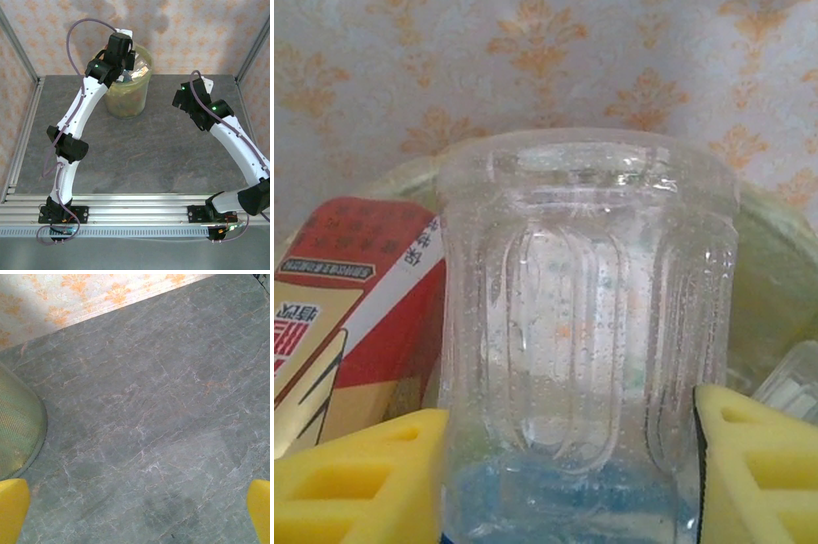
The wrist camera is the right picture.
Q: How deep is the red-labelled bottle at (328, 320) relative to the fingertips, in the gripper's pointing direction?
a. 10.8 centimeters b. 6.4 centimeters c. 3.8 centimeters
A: b
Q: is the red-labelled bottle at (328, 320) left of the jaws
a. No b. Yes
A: b
